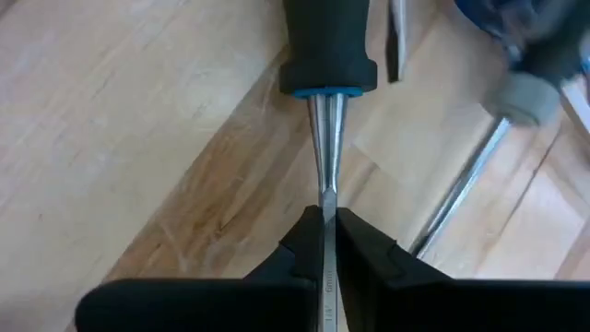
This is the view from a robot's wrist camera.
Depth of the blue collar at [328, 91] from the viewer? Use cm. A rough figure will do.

9 centimetres

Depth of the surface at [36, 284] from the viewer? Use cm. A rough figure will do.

9 centimetres

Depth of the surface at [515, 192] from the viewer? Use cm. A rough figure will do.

14 centimetres

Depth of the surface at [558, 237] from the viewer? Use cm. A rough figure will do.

15 centimetres

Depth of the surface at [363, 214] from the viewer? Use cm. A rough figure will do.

12 centimetres

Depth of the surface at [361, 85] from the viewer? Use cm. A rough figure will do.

9 centimetres

